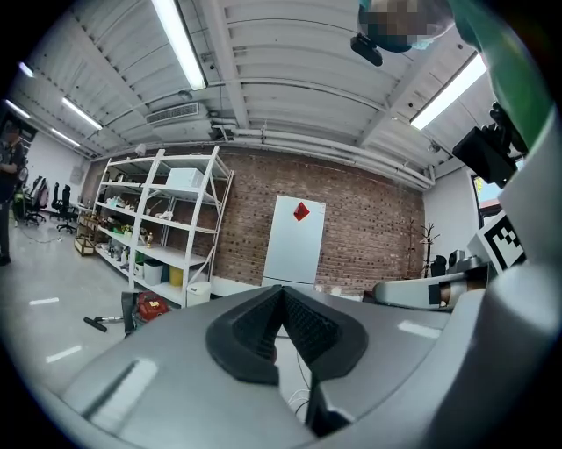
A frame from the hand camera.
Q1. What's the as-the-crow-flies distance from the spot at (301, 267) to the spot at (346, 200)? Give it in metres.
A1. 1.40 metres

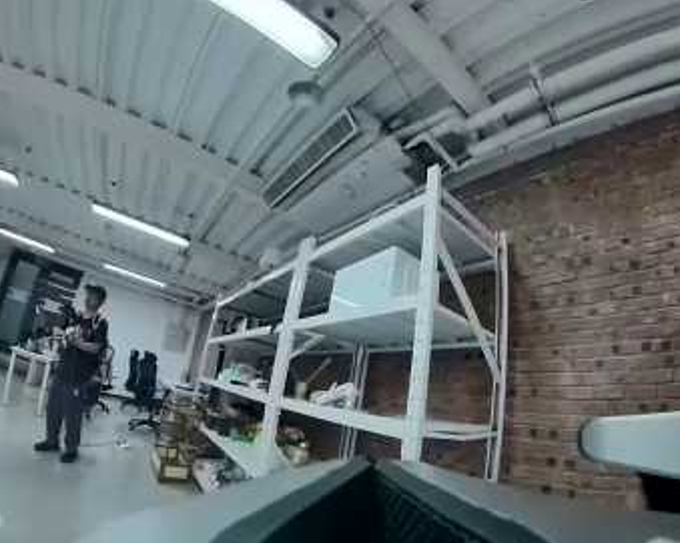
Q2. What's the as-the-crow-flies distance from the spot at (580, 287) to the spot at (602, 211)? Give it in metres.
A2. 0.40 metres

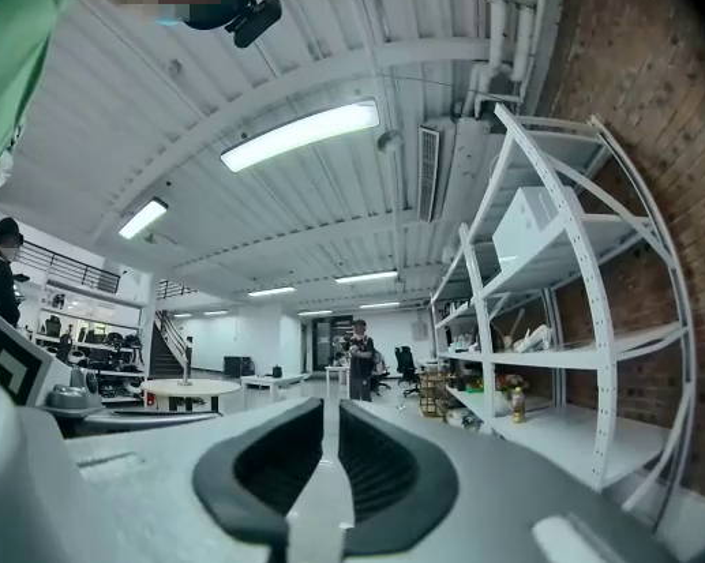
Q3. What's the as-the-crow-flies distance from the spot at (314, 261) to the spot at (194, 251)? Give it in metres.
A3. 2.32 metres

